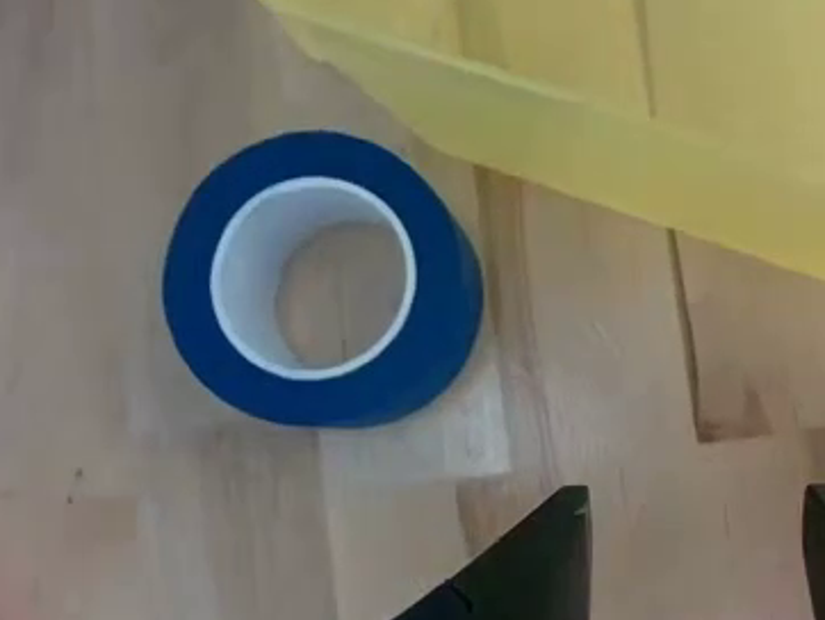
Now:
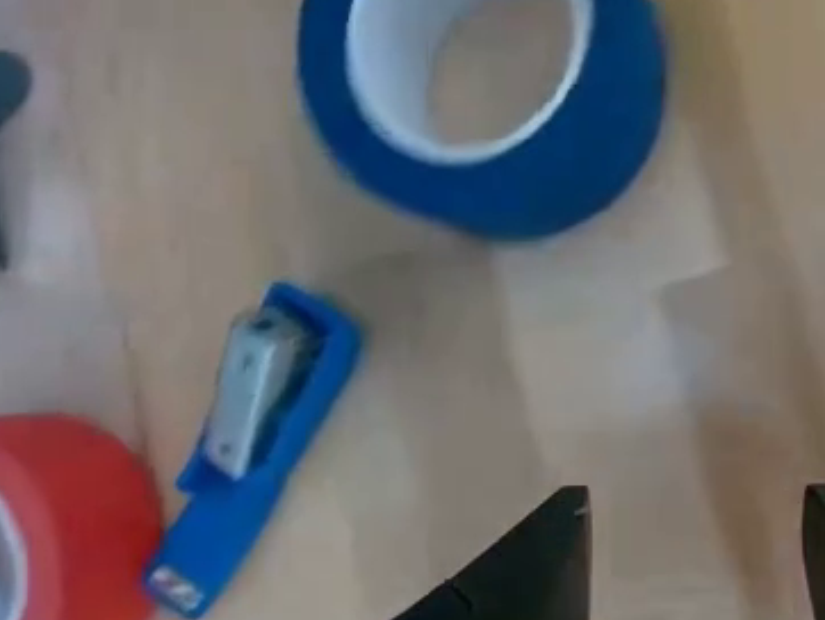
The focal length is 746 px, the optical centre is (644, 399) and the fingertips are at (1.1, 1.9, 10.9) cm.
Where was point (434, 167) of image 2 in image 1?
[291, 380]
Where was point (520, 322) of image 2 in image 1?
[335, 498]
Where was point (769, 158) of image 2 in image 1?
[552, 385]
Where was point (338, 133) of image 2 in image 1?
[196, 347]
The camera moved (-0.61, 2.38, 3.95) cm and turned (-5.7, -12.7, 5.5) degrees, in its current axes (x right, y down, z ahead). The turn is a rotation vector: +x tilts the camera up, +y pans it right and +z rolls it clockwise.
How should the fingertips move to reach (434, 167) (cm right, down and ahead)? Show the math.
Same point in image 1: (291, 380)
Lens distortion: small
With the camera's turn undone = (291, 380) rotated by (5.7, 12.7, -5.5) degrees = (472, 333)
Parallax in y = 333 − 167 = 166 px
Pixels from centre = 333 − 399 = -66 px
Depth = (focal length × move down − pixels from centre × move ahead) / parallax = (746 × 2.38 − (-66) × 3.95) / 166 = (1775.48 − (-260.7)) / 166 = 2036.18 / 166 = 12.3 cm
Right of the camera = (x − centre x) × depth / focal length = (434 − 644) × 12.3 / 746 = -3.5 cm
Down from the camera = (y − centre y) × depth / focal length = (167 − 399) × 12.3 / 746 = -3.8 cm
Offset = (right, down, depth) − fingertips = (-3.5, -3.8, 12.3) − (1.1, 1.9, 10.9) = (-4.6, -5.7, 1.4) cm
Between the fingers? no
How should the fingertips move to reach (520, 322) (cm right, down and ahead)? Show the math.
Same point in image 1: (335, 498)
Lens distortion: small
With the camera's turn undone = (335, 498) rotated by (5.7, 12.7, -5.5) degrees = (523, 439)
Parallax in y = 439 − 322 = 117 px
Pixels from centre = 439 − 399 = 40 px
Depth = (focal length × move down − pixels from centre × move ahead) / parallax = (746 × 2.38 − 40 × 3.95) / 117 = (1775.48 − 158) / 117 = 1617.48 / 117 = 13.8 cm
Right of the camera = (x − centre x) × depth / focal length = (520 − 644) × 13.8 / 746 = -2.3 cm
Down from the camera = (y − centre y) × depth / focal length = (322 − 399) × 13.8 / 746 = -1.4 cm
Offset = (right, down, depth) − fingertips = (-2.3, -1.4, 13.8) − (1.1, 1.9, 10.9) = (-3.4, -3.3, 2.9) cm
Between the fingers? no
